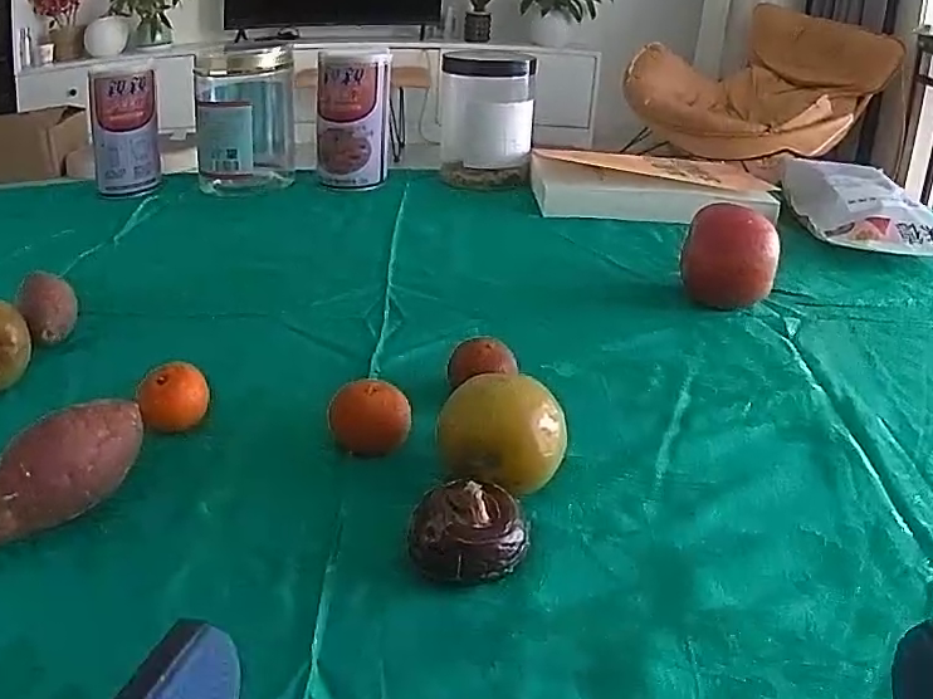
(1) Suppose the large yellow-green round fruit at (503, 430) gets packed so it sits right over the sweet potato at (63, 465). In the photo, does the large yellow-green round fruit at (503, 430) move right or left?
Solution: left
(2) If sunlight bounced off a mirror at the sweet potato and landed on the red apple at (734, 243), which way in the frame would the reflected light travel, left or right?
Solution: right
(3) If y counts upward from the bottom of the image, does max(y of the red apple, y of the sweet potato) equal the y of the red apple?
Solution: yes
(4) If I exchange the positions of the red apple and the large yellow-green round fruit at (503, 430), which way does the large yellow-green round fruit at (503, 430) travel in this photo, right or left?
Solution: right
